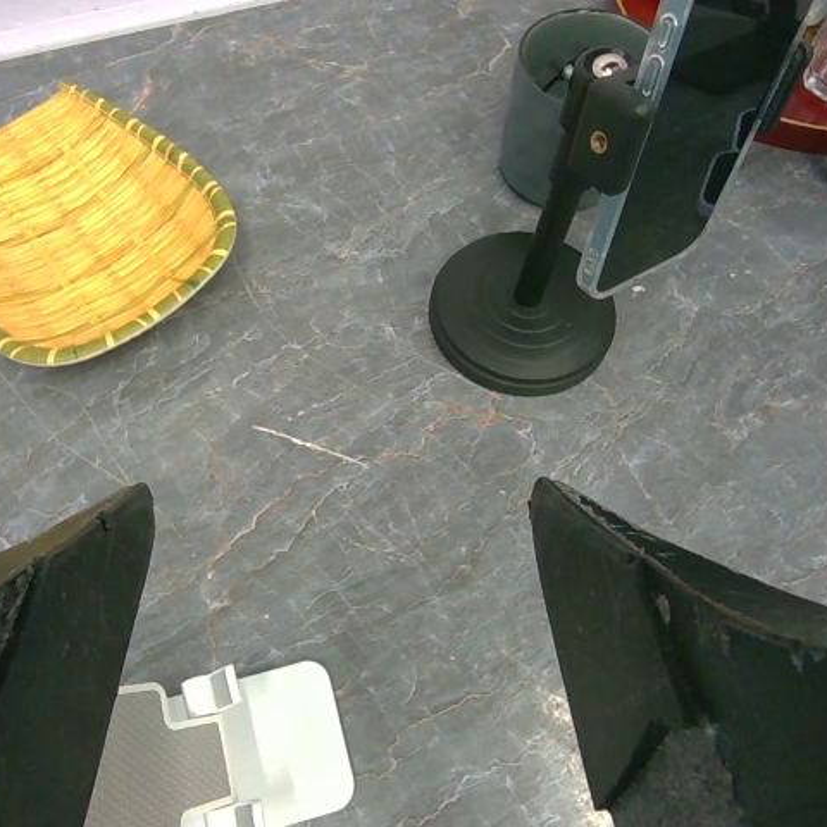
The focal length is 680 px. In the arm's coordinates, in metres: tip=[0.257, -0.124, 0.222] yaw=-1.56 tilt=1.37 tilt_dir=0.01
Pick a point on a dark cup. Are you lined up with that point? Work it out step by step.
Dark cup: at (547, 104)
Going straight down, the gripper lands at: (351, 651)
Gap right in the picture ~ 0.114 m
Gap up in the picture ~ 0.284 m
Picture right, in the arm's axes = (cos(yaw), sin(yaw)) = (cos(-1.56), sin(-1.56)) = (0.011, -1.000)
Picture up, in the arm's axes = (-sin(yaw), cos(yaw)) = (1.000, 0.011)
Move = gap right * picture right + gap up * picture up = 0.114 * (0.011, -1.000) + 0.284 * (1.000, 0.011) = (0.285, -0.111) m
Target = tip + move = (0.257, -0.124) + (0.285, -0.111) = (0.542, -0.235) m
Distance to move = sqrt(0.285**2 + (-0.111)**2) = 0.306 m
Lined up (within 0.02 m)? 0.306 >= 0.02, so no
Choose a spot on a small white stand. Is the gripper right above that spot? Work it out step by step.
Small white stand: at (254, 741)
Going straight down, the gripper lands at: (351, 651)
Gap right in the picture ~ -0.045 m
Gap up in the picture ~ -0.041 m
Picture right, in the arm's axes = (cos(yaw), sin(yaw)) = (cos(-1.56), sin(-1.56)) = (0.011, -1.000)
Picture up, in the arm's axes = (-sin(yaw), cos(yaw)) = (1.000, 0.011)
Move = gap right * picture right + gap up * picture up = -0.045 * (0.011, -1.000) + (-0.041) * (1.000, 0.011) = (-0.041, 0.045) m
Target = tip + move = (0.257, -0.124) + (-0.041, 0.045) = (0.216, -0.079) m
Distance to move = sqrt((-0.041)**2 + 0.045**2) = 0.061 m
Lined up (within 0.02 m)? 0.061 >= 0.02, so no
